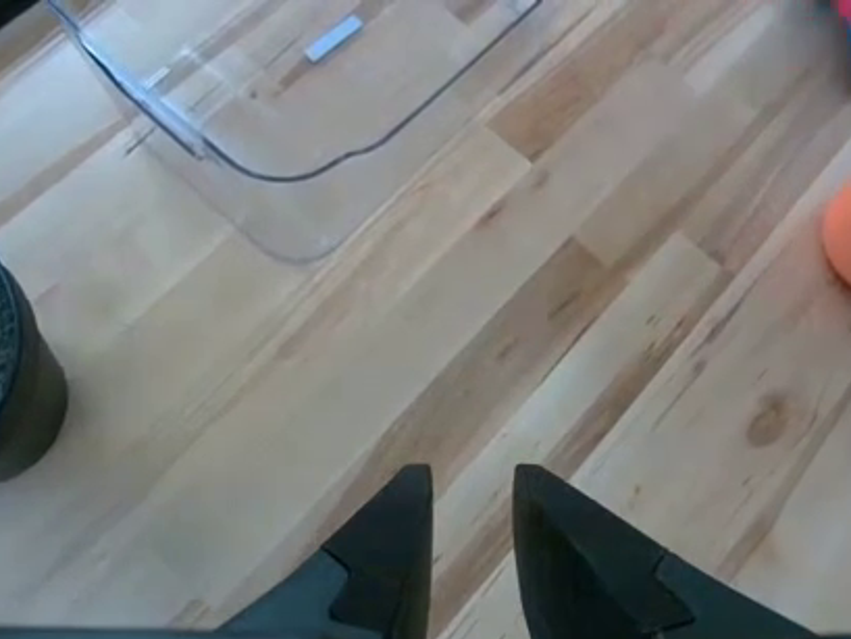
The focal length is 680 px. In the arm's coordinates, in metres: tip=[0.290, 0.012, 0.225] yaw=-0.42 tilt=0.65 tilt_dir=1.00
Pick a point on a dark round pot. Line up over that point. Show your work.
Dark round pot: pixel (28, 409)
Going straight down, the gripper lands at: (386, 555)
Offset right in the image: about -0.153 m
Offset up in the image: about 0.055 m
Image right, in the arm's axes = (cos(yaw), sin(yaw)) = (cos(-0.42), sin(-0.42)) = (0.913, -0.408)
Image up, in the arm's axes = (-sin(yaw), cos(yaw)) = (0.408, 0.913)
Move = offset right * image right + offset up * image up = -0.153 * (0.913, -0.408) + 0.055 * (0.408, 0.913) = (-0.117, 0.113) m
Target = tip + move = (0.290, 0.012) + (-0.117, 0.113) = (0.173, 0.125) m
Distance to move = sqrt((-0.117)^2 + 0.113^2) = 0.163 m
Already lined up (within 0.02 m)? 0.163 >= 0.02, so no
